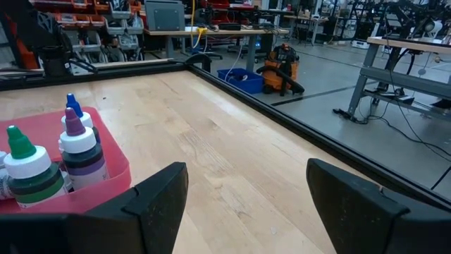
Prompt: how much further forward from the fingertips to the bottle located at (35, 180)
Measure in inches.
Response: 2.1

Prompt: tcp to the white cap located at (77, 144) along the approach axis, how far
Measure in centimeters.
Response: 8.7

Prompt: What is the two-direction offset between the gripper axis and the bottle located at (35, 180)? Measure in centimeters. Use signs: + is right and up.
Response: [-15.9, -4.4]

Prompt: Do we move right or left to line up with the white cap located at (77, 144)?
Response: left

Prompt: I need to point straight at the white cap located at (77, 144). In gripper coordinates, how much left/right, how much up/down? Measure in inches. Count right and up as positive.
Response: [-5.7, -1.2]

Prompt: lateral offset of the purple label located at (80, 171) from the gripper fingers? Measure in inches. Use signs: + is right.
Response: -5.7

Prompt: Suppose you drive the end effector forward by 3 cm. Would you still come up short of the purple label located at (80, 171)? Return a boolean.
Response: true

